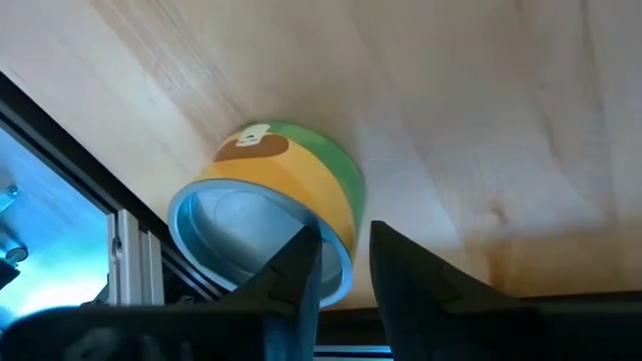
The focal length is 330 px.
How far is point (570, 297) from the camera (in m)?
0.137
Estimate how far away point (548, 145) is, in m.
0.097
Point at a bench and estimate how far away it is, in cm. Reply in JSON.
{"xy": [482, 120], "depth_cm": 9.8}
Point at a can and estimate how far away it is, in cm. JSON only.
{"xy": [281, 196], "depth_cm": 9.3}
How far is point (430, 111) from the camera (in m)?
0.100
